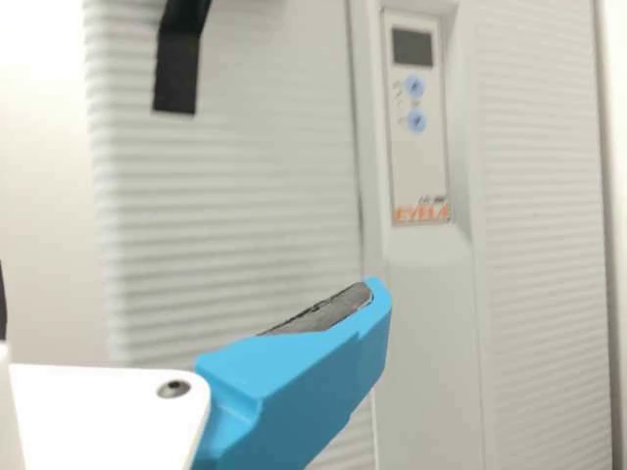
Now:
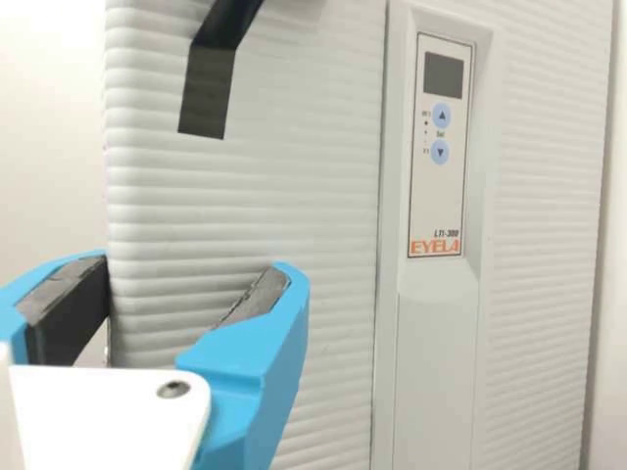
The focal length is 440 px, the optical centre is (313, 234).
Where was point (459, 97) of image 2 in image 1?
[431, 67]
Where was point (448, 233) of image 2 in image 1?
[434, 200]
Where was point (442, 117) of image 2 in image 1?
[415, 87]
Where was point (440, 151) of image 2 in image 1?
[416, 120]
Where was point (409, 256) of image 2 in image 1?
[394, 224]
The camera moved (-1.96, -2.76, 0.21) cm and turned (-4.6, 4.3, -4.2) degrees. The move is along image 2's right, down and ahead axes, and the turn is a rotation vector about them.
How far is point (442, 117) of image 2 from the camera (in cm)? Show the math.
Match in image 1: (415, 87)
Lens distortion: small
Without the rotation = (415, 87) rotated by (4.6, -4.3, 4.2) degrees = (395, 56)
Shift in y = 56 − 117 = -61 px
Pixels from centre = 56 − 234 = -178 px
Depth = (focal length × move down − pixels from centre × move ahead) ÷ shift = (440 × (-2.76) − (-178) × 0.21) ÷ (-61) = (-1214.4 − (-37.38)) ÷ (-61) = -1177.02 ÷ (-61) = 19.3 cm
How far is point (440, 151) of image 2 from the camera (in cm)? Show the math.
Match in image 1: (416, 120)
Lens distortion: small
Without the rotation = (416, 120) rotated by (4.6, -4.3, 4.2) degrees = (393, 90)
Shift in y = 90 − 151 = -61 px
Pixels from centre = 90 − 234 = -144 px
Depth = (focal length × move down − pixels from centre × move ahead) ÷ shift = (440 × (-2.76) − (-144) × 0.21) ÷ (-61) = (-1214.4 − (-30.24)) ÷ (-61) = -1184.16 ÷ (-61) = 19.4 cm
